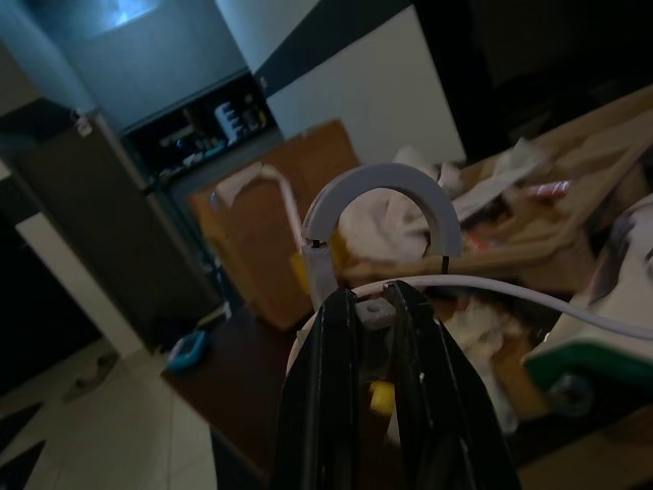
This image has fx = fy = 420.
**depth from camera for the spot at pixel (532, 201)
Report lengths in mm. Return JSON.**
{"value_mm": 397}

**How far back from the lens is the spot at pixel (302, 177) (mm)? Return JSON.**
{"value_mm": 585}

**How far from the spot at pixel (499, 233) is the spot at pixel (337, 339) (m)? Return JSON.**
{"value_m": 0.349}

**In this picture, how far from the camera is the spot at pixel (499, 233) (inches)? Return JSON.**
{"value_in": 15.4}

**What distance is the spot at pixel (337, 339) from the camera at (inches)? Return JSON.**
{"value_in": 3.2}

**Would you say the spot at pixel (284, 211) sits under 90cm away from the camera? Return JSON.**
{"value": true}

